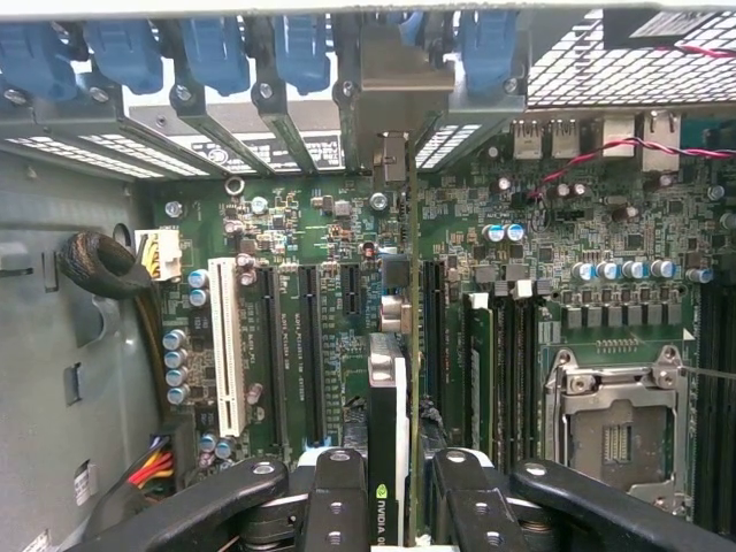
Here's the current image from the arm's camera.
I want to know how far the spot at pixel 604,297 is from the camera. In m, please. Digits only. 0.229
I want to know how far the motherboard seen at 309,229 is from the camera. In m, please. Digits only. 0.223
I want to know how far the spot at pixel 533,113 is from the camera. In m, please. Digits only. 0.191
